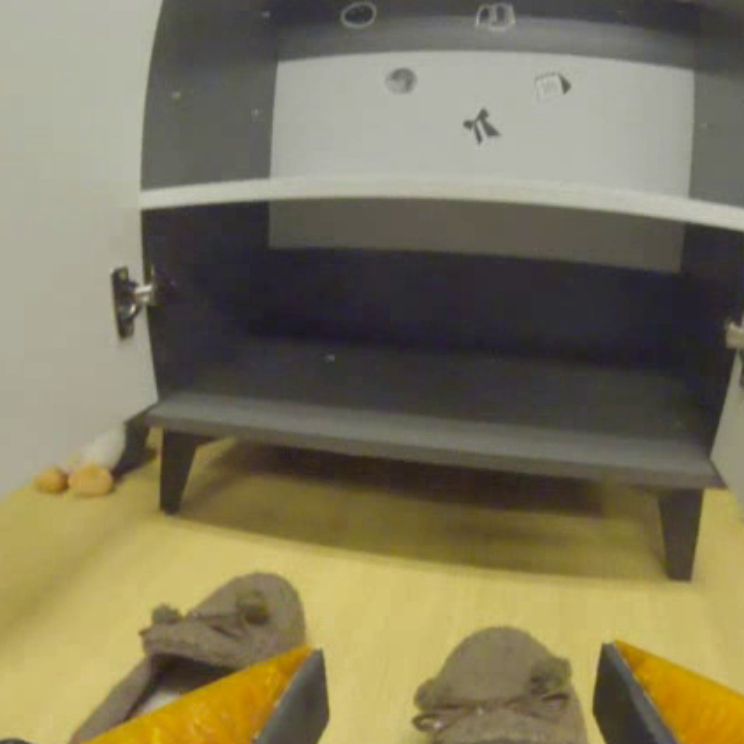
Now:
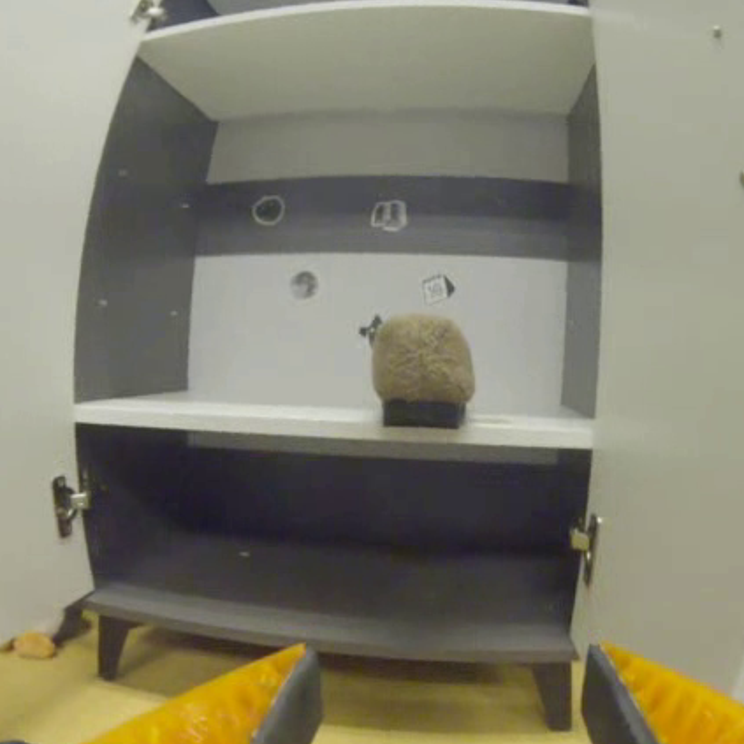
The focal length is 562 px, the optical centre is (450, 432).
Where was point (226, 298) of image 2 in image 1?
[312, 94]
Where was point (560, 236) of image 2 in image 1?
[686, 48]
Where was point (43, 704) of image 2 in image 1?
[92, 552]
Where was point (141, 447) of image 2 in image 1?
[215, 243]
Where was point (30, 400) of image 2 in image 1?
[90, 189]
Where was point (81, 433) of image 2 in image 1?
[148, 221]
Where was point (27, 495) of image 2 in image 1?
[81, 291]
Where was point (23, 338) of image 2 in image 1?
[84, 124]
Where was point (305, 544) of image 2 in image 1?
[399, 355]
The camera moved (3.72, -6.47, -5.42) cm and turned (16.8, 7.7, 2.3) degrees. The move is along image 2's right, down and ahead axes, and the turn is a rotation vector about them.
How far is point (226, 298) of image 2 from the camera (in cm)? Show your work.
Match in image 1: (312, 94)
Lens distortion: too large to triangulate
Depth ≈ 67.2 cm
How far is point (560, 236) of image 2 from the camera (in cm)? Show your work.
Match in image 1: (686, 48)
Lens distortion: too large to triangulate
Depth ≈ 65.1 cm
